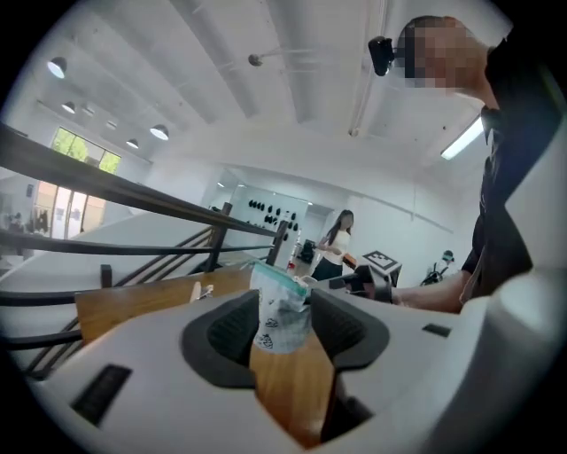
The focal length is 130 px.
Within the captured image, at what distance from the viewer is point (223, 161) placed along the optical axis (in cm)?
293.5

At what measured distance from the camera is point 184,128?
11.574ft

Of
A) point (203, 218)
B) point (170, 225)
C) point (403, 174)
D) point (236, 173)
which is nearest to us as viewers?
point (203, 218)

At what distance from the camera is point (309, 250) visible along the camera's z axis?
649.0 centimetres

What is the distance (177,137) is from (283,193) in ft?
15.445

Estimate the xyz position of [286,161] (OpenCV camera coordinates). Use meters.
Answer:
(0.051, -1.256, 2.555)

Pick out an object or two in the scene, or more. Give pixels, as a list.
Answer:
- pouch (282, 306)

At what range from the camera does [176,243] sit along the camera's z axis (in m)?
1.892

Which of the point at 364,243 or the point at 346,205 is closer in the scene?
the point at 364,243

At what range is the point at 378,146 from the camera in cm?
217.8

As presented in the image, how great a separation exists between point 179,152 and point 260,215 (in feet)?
12.045

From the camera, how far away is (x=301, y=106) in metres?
2.301

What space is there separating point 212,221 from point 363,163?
2717 millimetres

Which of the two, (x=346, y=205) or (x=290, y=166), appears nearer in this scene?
(x=290, y=166)

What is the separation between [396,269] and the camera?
176 mm

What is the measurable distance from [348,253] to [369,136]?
2.406 m

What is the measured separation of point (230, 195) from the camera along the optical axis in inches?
181.29

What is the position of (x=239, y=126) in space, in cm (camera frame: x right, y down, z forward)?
(-121.2, -265.4, 304.8)
